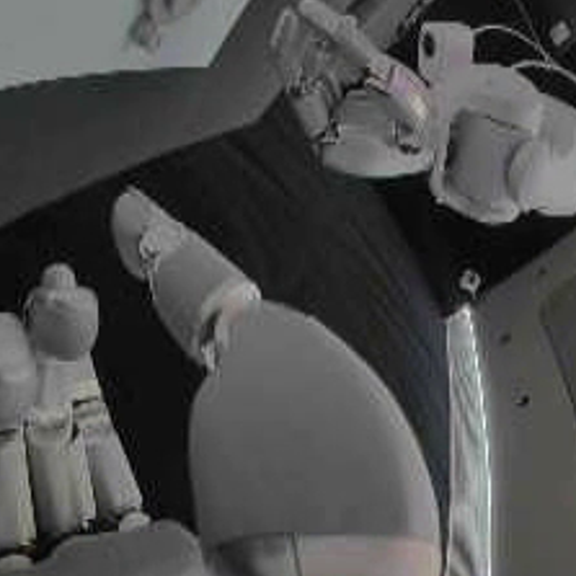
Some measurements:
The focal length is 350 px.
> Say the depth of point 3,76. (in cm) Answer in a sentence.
Relative to the camera, point 3,76 sits at a depth of 14.7 centimeters.
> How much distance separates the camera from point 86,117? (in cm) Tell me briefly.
In camera coordinates, point 86,117 has a depth of 27.2 centimeters.
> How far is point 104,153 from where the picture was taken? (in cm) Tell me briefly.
Along the camera's viewing axis, point 104,153 is 34.6 centimeters out.
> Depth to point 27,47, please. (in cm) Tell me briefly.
The scene depth at point 27,47 is 14.9 centimeters.
